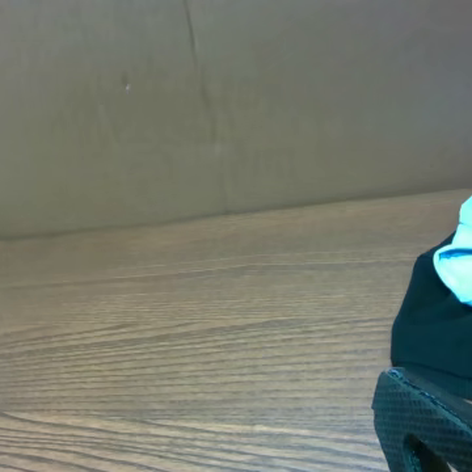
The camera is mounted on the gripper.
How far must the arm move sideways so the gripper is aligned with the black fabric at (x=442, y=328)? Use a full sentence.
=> Laterally, the black fabric at (x=442, y=328) lies away from the gripper tips by 8.1 in to the right.
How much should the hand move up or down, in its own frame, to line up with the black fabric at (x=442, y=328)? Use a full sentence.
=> The TCP, moving up or down in the gripper's frame to center on the black fabric at (x=442, y=328), needs to go 5.1 in down.
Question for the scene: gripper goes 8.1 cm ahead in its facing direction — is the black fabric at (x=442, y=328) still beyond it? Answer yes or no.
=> yes
